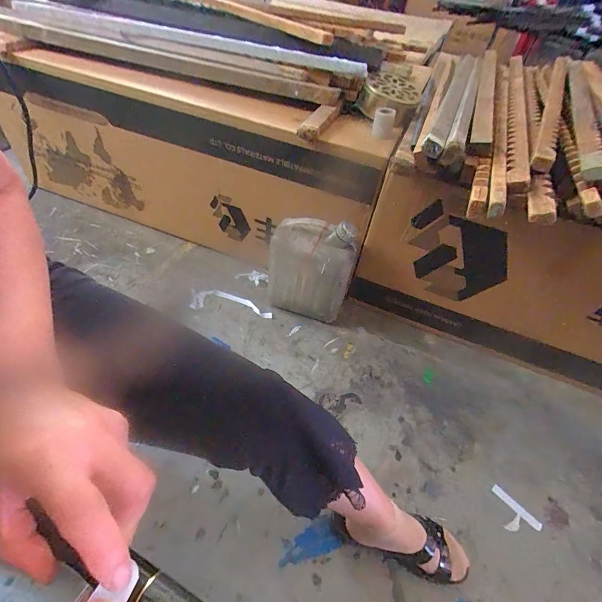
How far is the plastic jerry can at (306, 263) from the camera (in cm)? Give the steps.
Endpoints: (313, 218), (313, 319)
Real size ≈ 26.4 cm
Size in pixels = 319 − 218 = 101 px
Focal length ≈ 340 px
Distance from the camera = focal length × real size / size in pixels = 340 × 26.4 / 101 = 88.9 cm
